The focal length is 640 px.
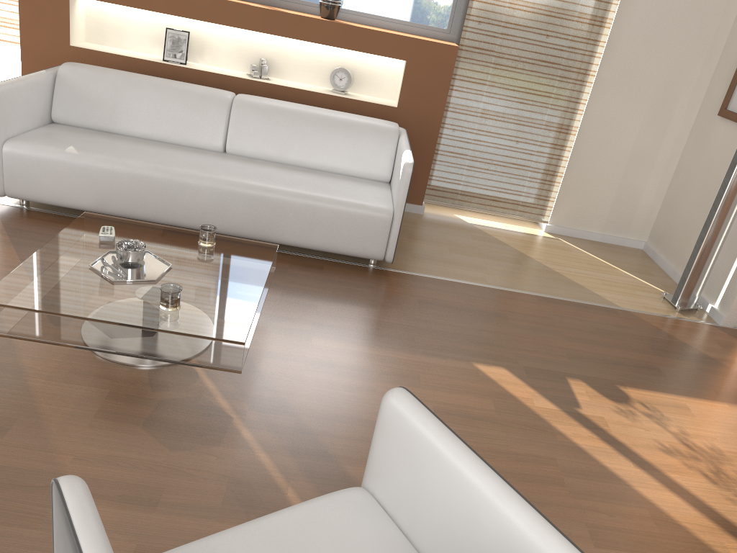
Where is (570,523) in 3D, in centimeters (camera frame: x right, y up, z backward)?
(67, -82, -212)

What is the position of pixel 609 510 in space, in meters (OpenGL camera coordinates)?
(0.84, -0.81, -2.22)

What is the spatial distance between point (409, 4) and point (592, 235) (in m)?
2.20

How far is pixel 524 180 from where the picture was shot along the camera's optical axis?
4.76 metres

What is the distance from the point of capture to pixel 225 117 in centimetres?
392

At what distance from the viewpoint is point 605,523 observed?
2.16 meters

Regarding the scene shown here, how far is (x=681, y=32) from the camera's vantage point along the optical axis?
14.2 feet

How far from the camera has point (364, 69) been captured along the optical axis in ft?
15.1

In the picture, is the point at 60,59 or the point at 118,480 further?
the point at 60,59

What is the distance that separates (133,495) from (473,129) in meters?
3.52

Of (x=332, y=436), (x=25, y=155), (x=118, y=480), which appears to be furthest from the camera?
(x=25, y=155)

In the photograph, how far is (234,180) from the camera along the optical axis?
11.4ft

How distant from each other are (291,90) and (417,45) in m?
0.91

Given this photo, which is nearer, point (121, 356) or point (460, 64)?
point (121, 356)

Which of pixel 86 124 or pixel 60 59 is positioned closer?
pixel 86 124

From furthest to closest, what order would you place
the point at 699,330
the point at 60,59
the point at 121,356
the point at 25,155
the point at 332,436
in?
1. the point at 60,59
2. the point at 699,330
3. the point at 25,155
4. the point at 121,356
5. the point at 332,436

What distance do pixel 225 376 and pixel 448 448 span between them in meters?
1.38

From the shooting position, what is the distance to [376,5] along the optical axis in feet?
14.8

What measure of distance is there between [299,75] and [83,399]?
3069 millimetres

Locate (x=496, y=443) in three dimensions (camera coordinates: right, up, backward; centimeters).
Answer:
(49, -64, -244)

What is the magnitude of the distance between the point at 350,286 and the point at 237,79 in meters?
1.87

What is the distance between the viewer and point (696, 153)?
14.8 ft

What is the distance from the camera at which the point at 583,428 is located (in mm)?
2633
